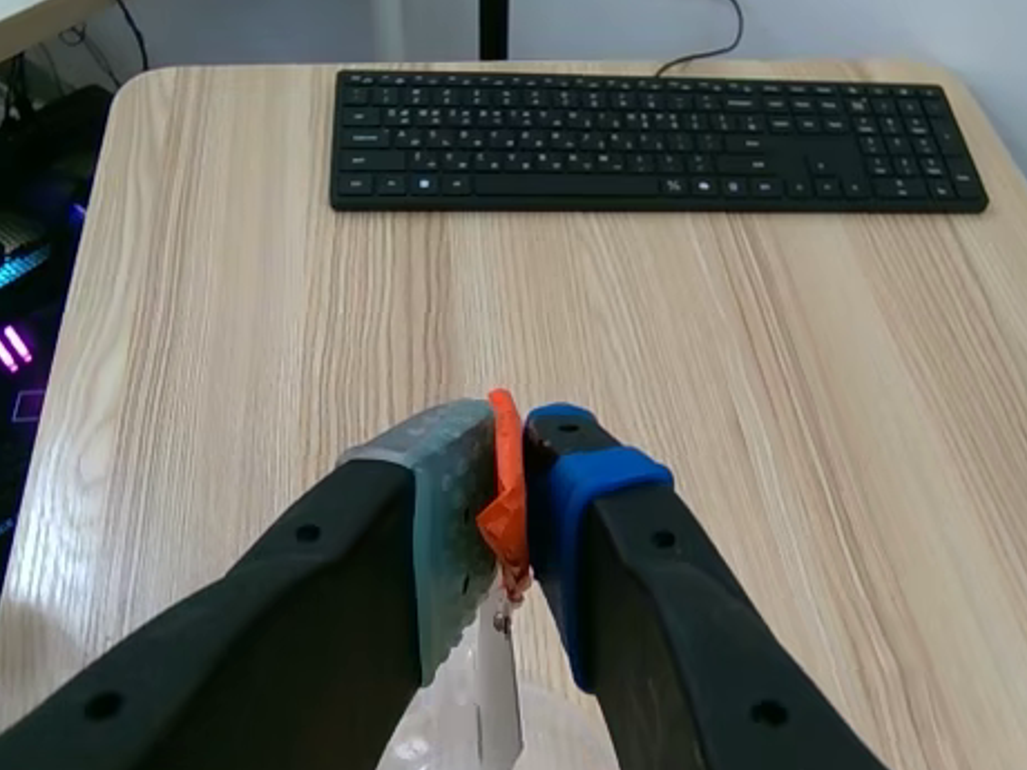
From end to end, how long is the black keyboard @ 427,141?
I'd say 41.0 cm.
